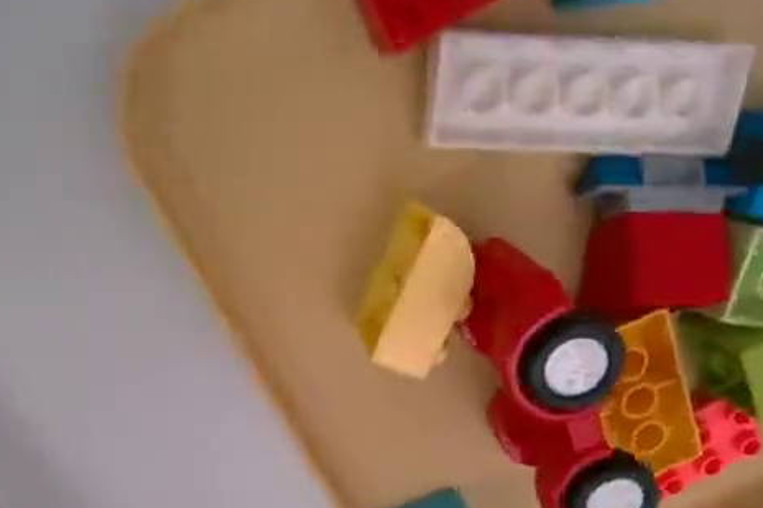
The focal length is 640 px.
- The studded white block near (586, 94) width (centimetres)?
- 3.3 centimetres.
